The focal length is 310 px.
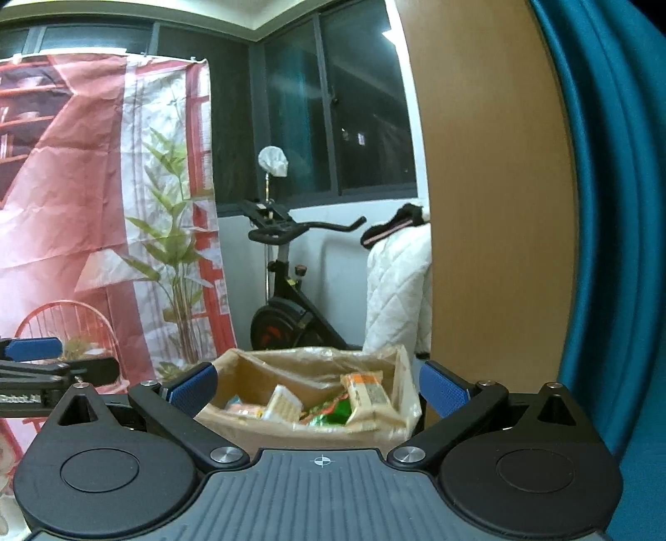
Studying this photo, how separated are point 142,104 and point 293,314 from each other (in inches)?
43.65

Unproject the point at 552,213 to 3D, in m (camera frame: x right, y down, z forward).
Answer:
(0.450, -0.150, 0.458)

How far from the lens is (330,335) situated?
1.329 metres

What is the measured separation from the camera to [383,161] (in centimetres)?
143.4

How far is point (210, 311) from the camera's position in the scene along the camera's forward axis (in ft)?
4.072

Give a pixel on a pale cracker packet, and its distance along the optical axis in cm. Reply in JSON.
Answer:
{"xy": [285, 403], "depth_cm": 42.9}

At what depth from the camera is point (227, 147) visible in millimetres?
1731

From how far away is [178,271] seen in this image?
3.660 ft

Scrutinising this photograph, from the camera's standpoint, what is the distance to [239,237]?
171.4 cm

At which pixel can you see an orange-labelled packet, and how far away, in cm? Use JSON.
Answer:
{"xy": [369, 395], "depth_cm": 32.7}

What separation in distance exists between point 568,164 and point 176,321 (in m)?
1.302

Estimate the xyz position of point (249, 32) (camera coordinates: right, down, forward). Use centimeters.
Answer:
(-47.3, -181.8, 157.9)

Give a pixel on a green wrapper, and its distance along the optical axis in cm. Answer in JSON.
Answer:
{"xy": [333, 411], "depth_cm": 38.7}

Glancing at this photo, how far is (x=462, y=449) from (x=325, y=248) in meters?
1.589

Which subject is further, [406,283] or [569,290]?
[406,283]

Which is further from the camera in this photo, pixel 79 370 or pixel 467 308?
pixel 467 308

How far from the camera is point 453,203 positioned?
22.80 inches

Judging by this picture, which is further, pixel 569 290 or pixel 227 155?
pixel 227 155

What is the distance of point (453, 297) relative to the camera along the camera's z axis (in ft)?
2.056

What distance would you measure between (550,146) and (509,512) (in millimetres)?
652
